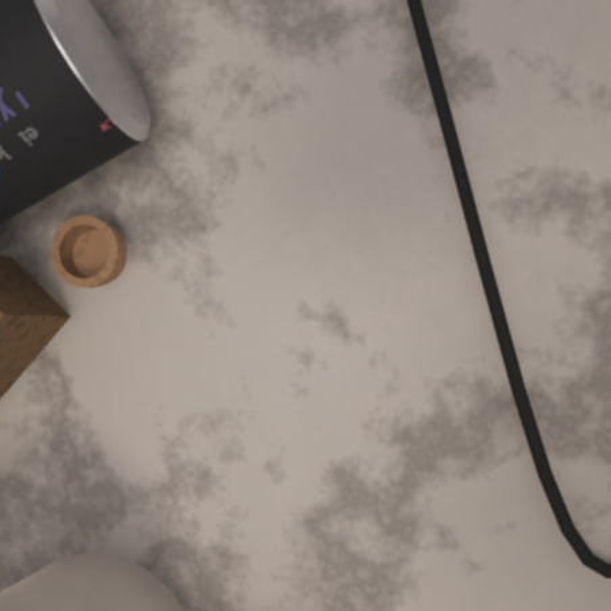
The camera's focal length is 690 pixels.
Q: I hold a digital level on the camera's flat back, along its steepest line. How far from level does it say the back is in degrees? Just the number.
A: 10
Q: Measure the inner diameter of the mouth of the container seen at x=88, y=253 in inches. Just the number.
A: 0.9
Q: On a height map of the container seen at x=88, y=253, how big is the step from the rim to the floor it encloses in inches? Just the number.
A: 0.4
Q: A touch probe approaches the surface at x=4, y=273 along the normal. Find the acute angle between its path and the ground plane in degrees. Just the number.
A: 0
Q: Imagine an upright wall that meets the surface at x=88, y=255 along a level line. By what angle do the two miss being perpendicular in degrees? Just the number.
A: 0
